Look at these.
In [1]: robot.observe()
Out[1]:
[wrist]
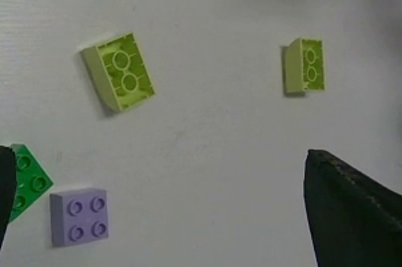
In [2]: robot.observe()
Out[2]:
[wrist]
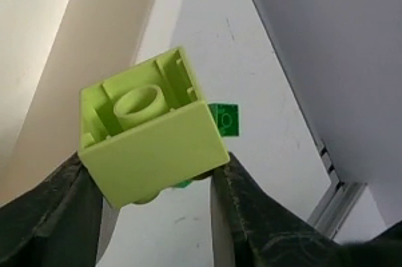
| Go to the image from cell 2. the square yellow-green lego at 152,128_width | 3.4 cm. |
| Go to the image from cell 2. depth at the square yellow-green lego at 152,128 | 12.6 cm. |
